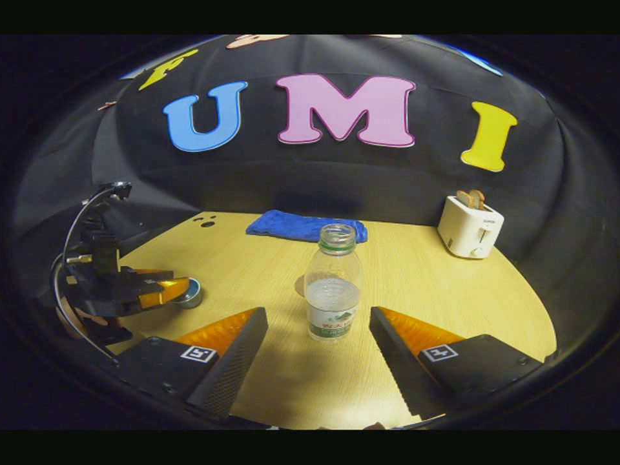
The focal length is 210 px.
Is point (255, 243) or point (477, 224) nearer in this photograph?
point (477, 224)

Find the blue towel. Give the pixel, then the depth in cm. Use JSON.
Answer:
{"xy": [291, 226], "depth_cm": 64.8}

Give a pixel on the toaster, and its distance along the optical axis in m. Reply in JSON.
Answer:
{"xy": [470, 232], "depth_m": 0.428}

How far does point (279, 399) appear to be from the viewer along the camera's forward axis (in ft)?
0.592

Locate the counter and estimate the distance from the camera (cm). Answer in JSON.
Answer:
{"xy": [420, 284], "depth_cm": 38.8}

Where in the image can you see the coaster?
(299, 285)

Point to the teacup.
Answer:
(190, 294)

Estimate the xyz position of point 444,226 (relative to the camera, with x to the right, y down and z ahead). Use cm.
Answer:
(41.4, -3.2, 56.4)

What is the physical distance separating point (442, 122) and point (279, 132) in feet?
1.561

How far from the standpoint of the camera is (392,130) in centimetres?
50.2

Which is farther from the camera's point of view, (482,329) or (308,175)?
(308,175)

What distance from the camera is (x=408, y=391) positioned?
2.49 inches

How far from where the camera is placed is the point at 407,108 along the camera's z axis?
448 mm

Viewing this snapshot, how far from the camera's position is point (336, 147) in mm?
571

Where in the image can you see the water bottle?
[332, 284]

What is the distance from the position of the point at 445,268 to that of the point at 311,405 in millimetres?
441

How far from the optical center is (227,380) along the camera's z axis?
0.063 m

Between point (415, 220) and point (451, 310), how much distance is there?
1.374 ft

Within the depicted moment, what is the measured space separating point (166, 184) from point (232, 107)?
17.26 inches

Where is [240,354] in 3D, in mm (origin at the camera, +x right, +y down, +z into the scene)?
(-35, 67, 84)

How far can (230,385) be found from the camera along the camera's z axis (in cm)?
6.4

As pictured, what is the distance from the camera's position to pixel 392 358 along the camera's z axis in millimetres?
88

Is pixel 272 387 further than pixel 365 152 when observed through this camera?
No
